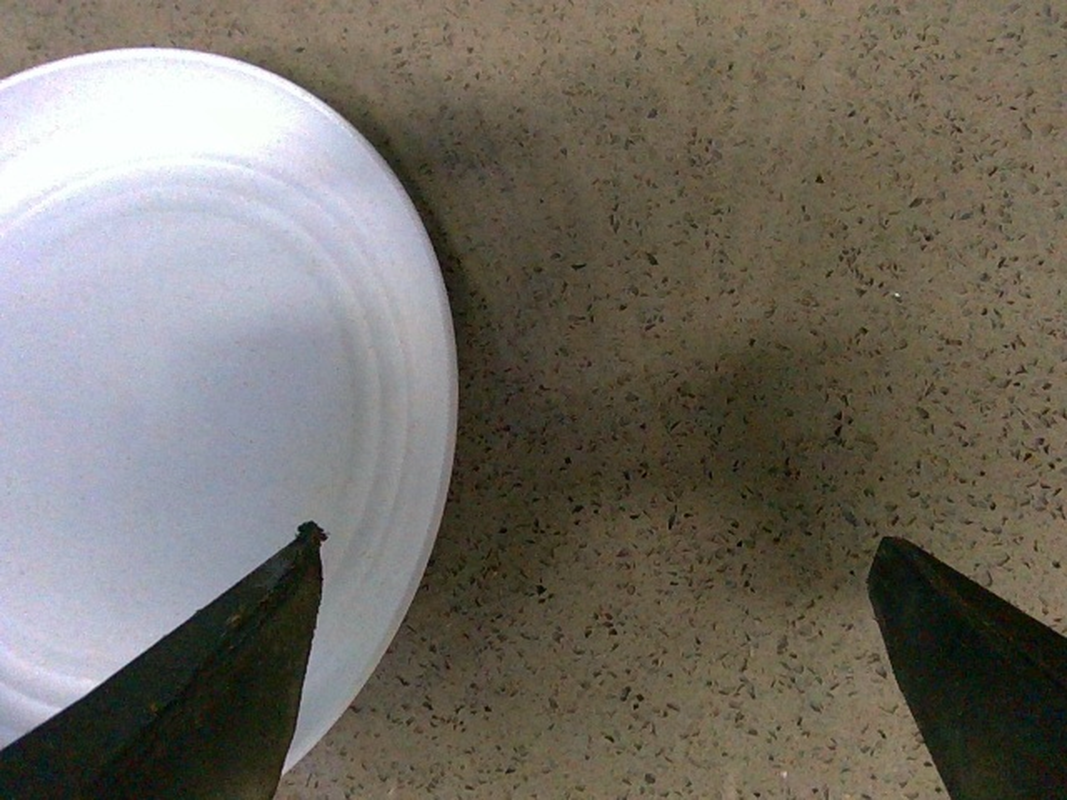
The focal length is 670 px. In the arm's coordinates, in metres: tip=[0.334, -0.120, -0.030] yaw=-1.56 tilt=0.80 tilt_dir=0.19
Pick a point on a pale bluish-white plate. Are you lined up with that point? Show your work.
Pale bluish-white plate: at (184, 384)
Where the gripper would land if lowered vertically: (614, 567)
Offset right in the picture ~ -0.121 m
Offset up in the picture ~ 0.049 m
Picture right, in the arm's axes = (cos(yaw), sin(yaw)) = (cos(-1.56), sin(-1.56)) = (0.011, -1.000)
Picture up, in the arm's axes = (-sin(yaw), cos(yaw)) = (1.000, 0.011)
Move = offset right * picture right + offset up * picture up = -0.121 * (0.011, -1.000) + 0.049 * (1.000, 0.011) = (0.048, 0.122) m
Target = tip + move = (0.334, -0.120) + (0.048, 0.122) = (0.382, 0.002) m
Length of the move = sqrt(0.048**2 + 0.122**2) = 0.131 m
Lined up (within 0.02 m)? 0.131 >= 0.02, so no
